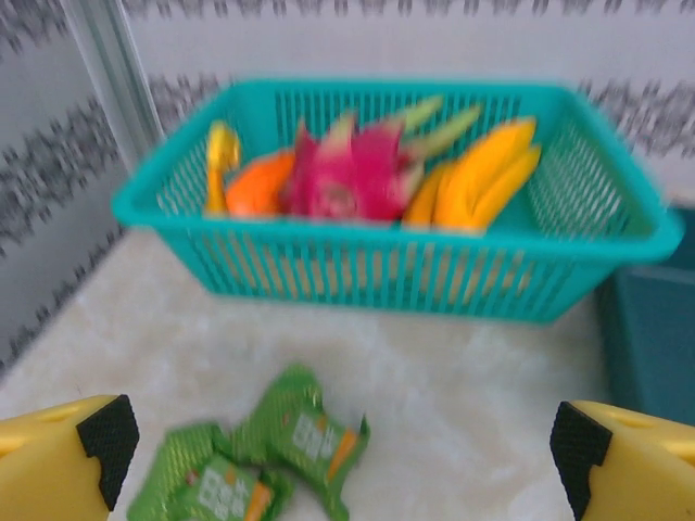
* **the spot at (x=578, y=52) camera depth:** 0.39 m
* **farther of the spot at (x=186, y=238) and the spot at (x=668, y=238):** The spot at (x=186, y=238)
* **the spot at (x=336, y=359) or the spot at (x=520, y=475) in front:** The spot at (x=520, y=475)
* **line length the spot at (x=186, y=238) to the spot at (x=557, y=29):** 0.37 m
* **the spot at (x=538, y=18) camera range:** 0.38 m
